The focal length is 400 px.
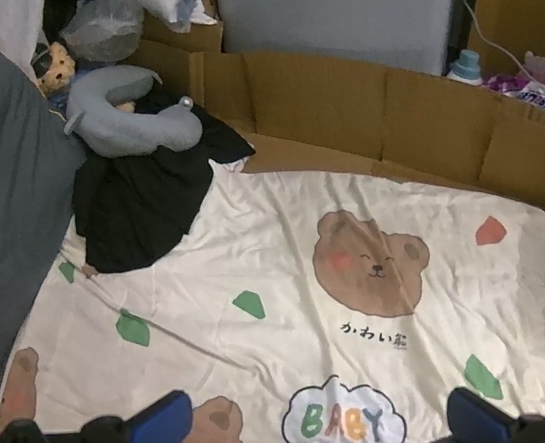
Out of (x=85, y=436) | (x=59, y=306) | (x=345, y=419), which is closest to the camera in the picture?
(x=85, y=436)

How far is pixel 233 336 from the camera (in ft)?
1.79

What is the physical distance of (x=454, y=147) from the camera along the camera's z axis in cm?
68.7

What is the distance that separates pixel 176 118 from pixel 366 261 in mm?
446

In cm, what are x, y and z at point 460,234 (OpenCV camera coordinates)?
(32.9, 1.5, 64.1)

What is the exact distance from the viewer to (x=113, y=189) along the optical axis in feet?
2.21

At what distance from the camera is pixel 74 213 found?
2.225ft

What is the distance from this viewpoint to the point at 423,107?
0.67 m

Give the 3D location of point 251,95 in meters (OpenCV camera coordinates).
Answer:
(-0.049, -0.267, 0.805)

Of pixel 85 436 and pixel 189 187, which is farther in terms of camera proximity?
pixel 189 187

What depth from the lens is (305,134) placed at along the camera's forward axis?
2.762 ft

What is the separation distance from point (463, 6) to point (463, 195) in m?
0.48

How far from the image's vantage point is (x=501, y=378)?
0.45 m

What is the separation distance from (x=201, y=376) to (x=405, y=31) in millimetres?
673

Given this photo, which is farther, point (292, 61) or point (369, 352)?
point (292, 61)

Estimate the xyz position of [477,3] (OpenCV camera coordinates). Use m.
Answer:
(0.431, -0.518, 0.700)

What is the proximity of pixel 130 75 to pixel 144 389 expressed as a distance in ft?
2.04

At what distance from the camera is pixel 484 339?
493 millimetres

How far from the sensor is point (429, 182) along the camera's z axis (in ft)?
2.45

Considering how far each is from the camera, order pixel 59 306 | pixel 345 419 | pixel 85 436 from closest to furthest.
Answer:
1. pixel 85 436
2. pixel 345 419
3. pixel 59 306

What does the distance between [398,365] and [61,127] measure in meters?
0.70

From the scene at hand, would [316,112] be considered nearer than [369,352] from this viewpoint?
No

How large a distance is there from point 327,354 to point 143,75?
26.79 inches
